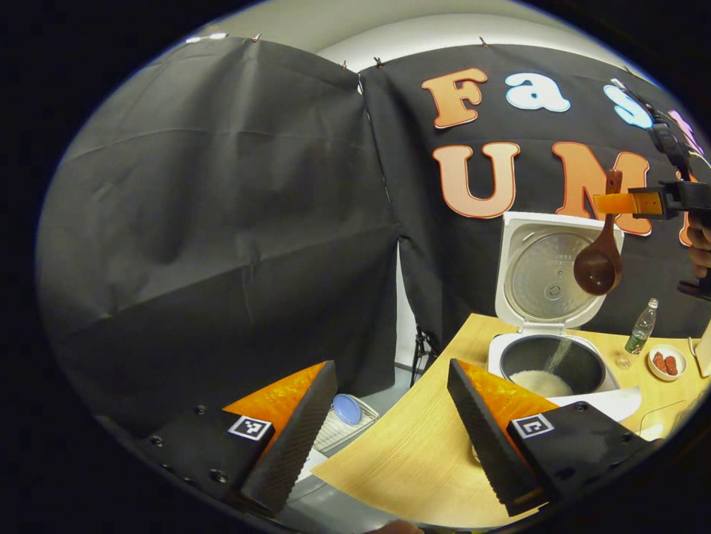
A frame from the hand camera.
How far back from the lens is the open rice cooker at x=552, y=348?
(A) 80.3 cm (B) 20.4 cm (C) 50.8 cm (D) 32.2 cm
(D)

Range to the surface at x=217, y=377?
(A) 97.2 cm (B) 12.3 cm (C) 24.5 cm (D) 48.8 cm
(D)

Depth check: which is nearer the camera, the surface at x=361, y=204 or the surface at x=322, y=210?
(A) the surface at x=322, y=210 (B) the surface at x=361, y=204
(A)

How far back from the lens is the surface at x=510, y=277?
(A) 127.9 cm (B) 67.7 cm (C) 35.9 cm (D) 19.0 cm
(C)

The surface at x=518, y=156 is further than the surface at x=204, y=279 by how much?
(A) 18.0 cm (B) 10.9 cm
(B)

